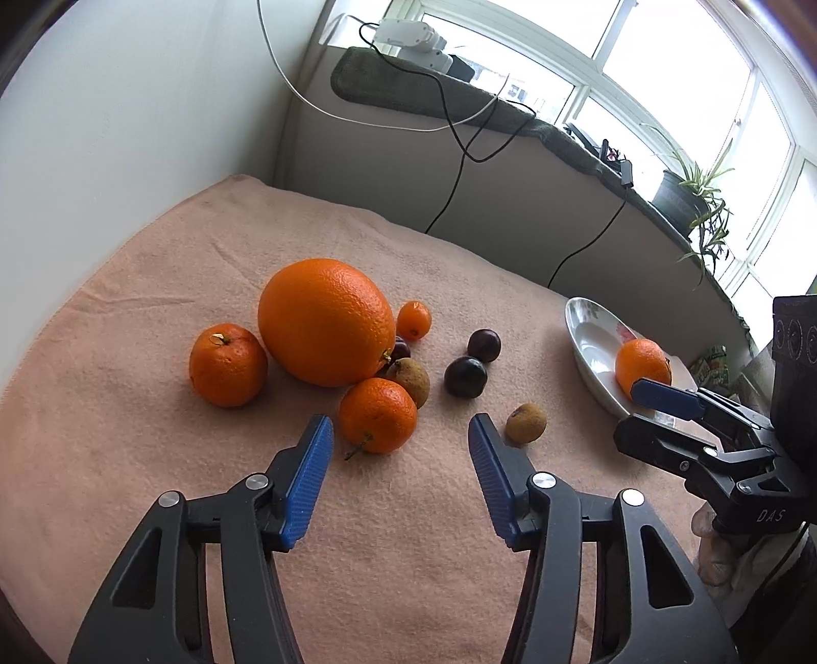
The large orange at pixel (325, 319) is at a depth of 13.5cm.
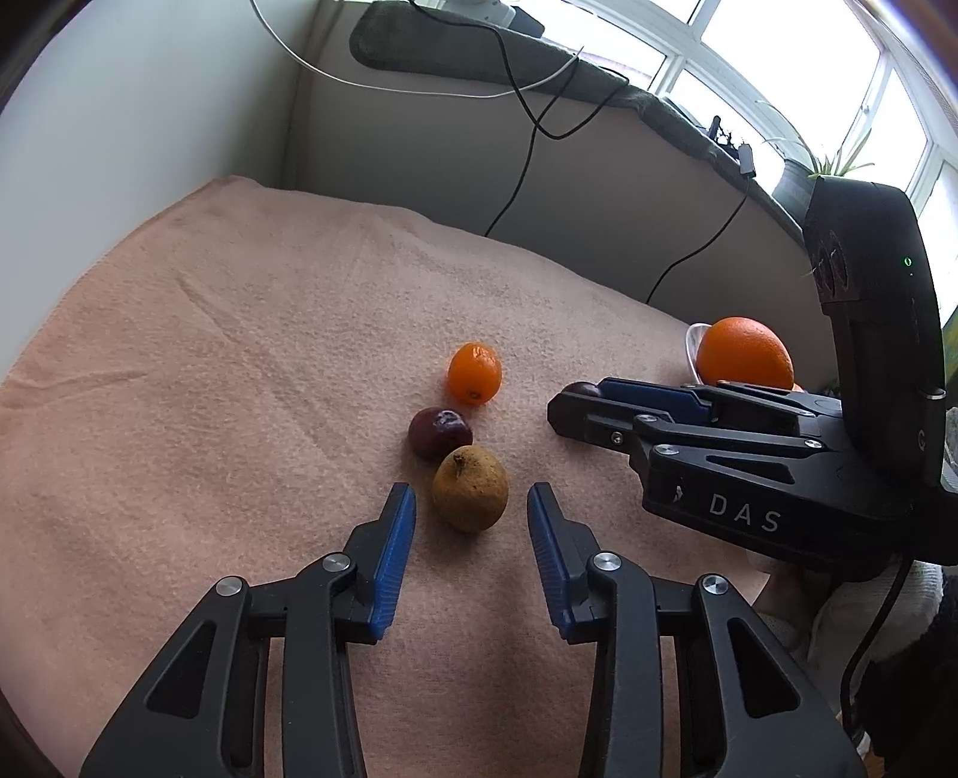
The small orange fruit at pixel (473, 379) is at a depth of 15.6cm.
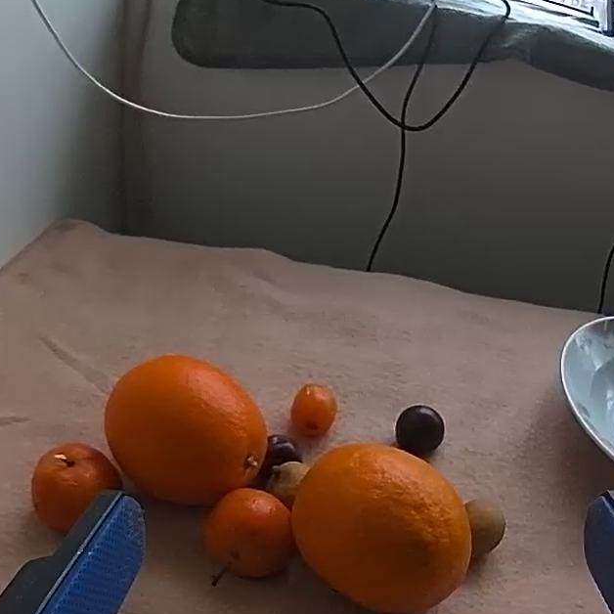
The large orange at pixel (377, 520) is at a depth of 19.6cm.
